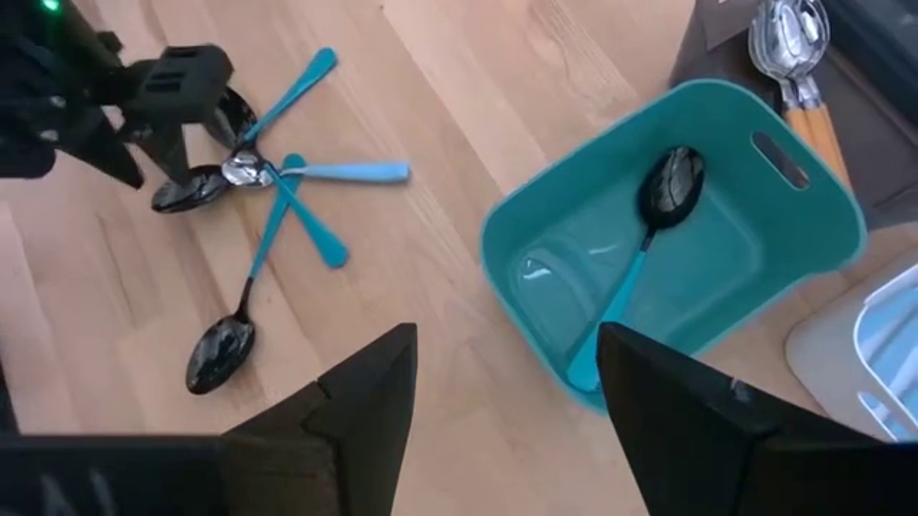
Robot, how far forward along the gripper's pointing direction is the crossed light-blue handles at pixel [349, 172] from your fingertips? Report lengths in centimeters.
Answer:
approximately 28.7 cm
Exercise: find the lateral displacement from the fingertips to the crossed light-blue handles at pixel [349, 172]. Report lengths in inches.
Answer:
left: 4.0 in
